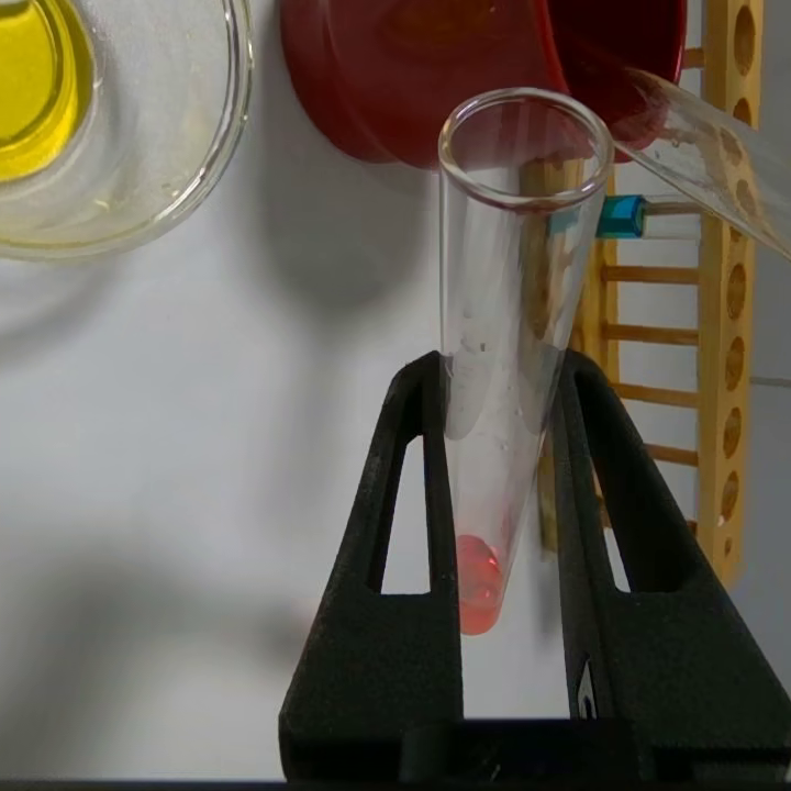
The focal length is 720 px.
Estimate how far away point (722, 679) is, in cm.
8.2
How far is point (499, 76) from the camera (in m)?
0.162
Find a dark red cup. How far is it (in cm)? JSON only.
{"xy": [390, 58], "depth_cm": 17.7}
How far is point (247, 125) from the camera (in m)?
0.198
